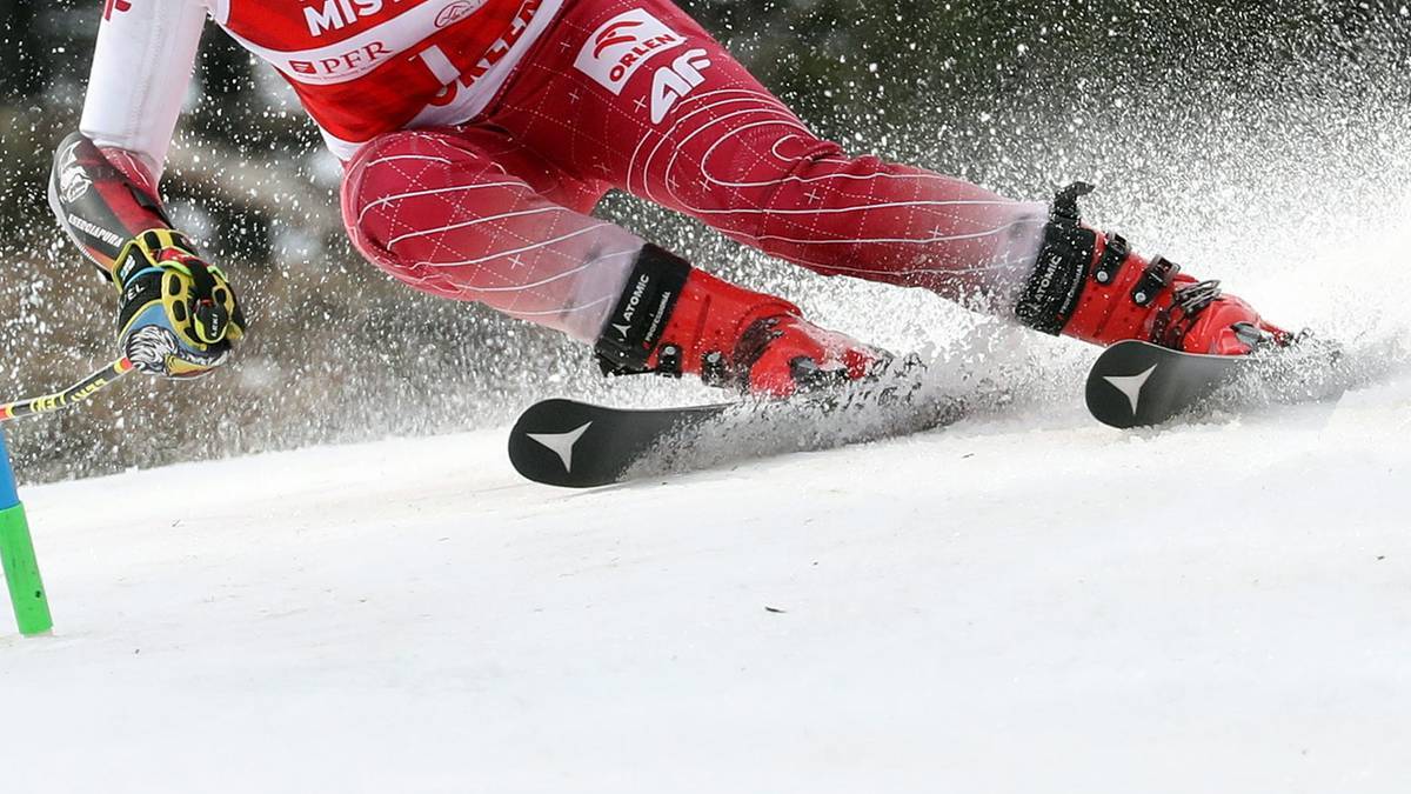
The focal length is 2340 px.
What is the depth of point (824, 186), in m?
2.388
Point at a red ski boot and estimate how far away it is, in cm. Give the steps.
Pixel: (722, 332)
Endpoints: (613, 309), (887, 358)
Apparent span = √((887 - 613)² + (358 - 309)²) = 278 px
Actual span ≈ 28.1 cm
Distance = focal length · actual span / apparent span = 2340 · 28.1 / 278 = 236.5 cm
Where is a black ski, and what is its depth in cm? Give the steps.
Pixel: (708, 433)
Endpoints: (509, 454), (962, 407)
Apparent span = √((962 - 509)² + (454 - 407)²) = 455 px
Actual span ≈ 44.7 cm
Distance = focal length · actual span / apparent span = 2340 · 44.7 / 455 = 229.9 cm
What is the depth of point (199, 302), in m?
2.172
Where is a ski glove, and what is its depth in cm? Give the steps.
Pixel: (172, 307)
Endpoints: (140, 234), (205, 373)
Apparent span = √((205 - 140)² + (373 - 234)²) = 153 px
Actual span ≈ 14.2 cm
Distance = focal length · actual span / apparent span = 2340 · 14.2 / 153 = 217.2 cm
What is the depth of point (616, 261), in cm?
236.1
